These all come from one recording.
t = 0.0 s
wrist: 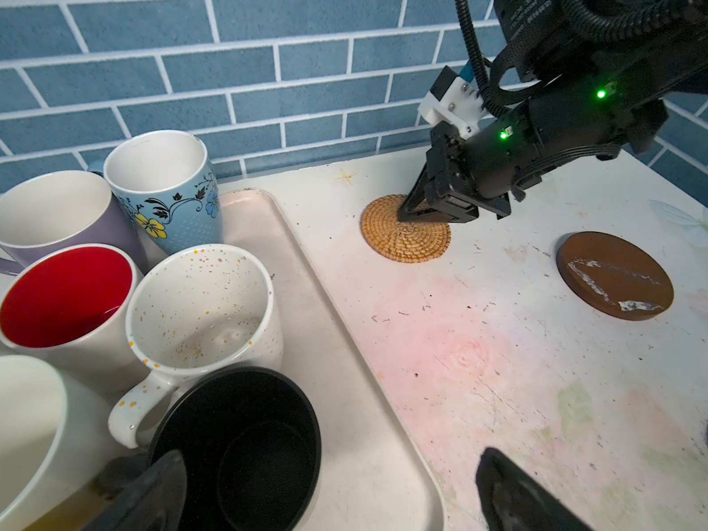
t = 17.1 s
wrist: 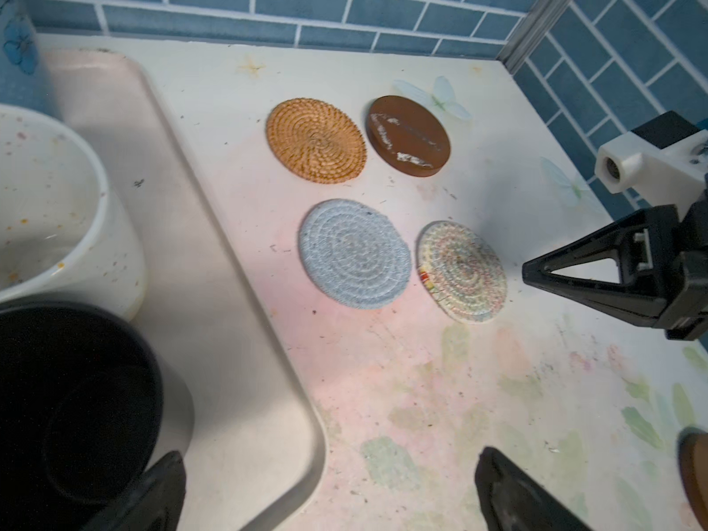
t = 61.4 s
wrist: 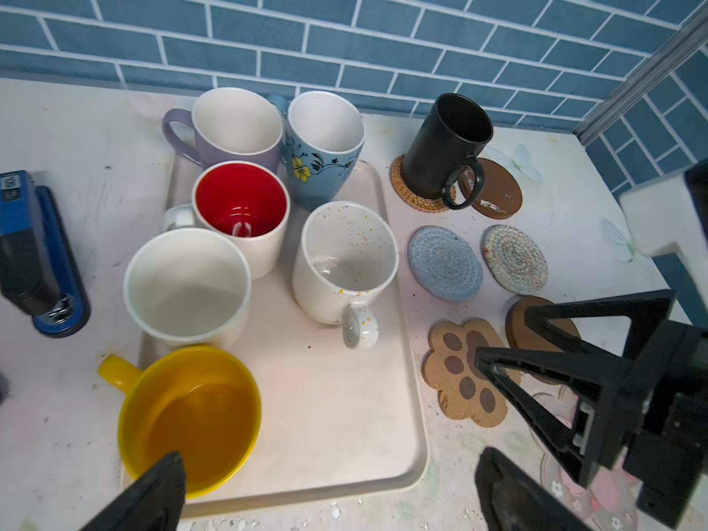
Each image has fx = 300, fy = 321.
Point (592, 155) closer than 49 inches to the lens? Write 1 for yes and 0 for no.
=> 1
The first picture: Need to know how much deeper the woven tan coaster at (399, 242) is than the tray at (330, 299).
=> 2.1 inches
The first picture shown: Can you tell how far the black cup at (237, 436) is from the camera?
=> 8.2 inches
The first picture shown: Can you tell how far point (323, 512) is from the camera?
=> 7.7 inches
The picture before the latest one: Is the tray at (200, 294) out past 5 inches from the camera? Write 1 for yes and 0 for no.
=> 1
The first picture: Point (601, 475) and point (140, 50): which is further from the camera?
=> point (140, 50)
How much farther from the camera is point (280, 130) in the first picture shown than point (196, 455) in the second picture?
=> 10.1 inches
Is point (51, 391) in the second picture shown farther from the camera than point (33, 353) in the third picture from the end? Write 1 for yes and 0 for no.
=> 0
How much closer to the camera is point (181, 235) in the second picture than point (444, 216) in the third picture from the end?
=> 3.4 inches
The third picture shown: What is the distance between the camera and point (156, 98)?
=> 15.7 inches
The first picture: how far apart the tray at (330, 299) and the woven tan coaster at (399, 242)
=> 4.3 inches
